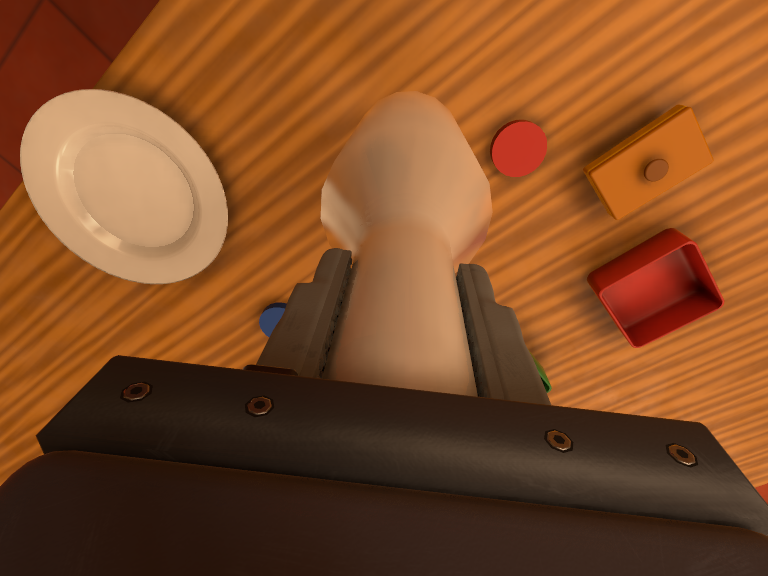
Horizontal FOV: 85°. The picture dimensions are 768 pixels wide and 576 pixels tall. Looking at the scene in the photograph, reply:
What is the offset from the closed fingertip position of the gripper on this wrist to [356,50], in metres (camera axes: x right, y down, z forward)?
(-0.034, -0.224, 0.236)

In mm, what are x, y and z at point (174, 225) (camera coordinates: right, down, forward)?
(-248, -74, 494)

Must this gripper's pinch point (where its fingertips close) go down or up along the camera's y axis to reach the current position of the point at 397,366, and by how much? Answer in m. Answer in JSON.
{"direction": "down", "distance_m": 0.020}

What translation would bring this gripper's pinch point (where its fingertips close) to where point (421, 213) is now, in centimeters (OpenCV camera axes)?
(0.8, -2.6, 0.4)

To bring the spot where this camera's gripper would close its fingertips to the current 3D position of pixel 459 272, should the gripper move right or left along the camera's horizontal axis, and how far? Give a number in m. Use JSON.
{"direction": "right", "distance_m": 0.021}

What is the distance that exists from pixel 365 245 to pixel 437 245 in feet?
0.086

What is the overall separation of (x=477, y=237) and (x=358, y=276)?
0.094 metres

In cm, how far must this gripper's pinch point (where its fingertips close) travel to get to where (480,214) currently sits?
6.3

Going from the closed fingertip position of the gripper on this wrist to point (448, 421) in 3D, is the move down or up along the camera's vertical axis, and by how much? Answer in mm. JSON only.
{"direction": "down", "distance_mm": 26}

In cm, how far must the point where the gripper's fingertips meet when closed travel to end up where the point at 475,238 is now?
5.9

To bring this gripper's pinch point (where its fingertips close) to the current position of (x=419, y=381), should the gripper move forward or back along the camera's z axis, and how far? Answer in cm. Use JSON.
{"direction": "back", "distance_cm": 7.5}

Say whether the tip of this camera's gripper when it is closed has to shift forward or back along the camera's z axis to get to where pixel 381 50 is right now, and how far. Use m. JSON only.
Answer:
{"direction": "forward", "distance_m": 0.236}

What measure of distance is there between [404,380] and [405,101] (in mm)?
236

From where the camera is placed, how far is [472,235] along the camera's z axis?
0.646 ft

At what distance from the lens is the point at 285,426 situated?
2.64 inches

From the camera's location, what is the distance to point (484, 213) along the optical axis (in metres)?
0.206

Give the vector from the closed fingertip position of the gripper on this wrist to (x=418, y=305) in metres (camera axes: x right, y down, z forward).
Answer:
(0.002, 0.008, -0.055)

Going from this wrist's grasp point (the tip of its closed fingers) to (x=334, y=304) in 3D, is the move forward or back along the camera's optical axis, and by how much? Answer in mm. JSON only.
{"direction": "back", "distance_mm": 39}

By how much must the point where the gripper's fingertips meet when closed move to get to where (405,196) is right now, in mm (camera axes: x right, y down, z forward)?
(2, -34, 9)

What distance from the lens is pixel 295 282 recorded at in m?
0.536
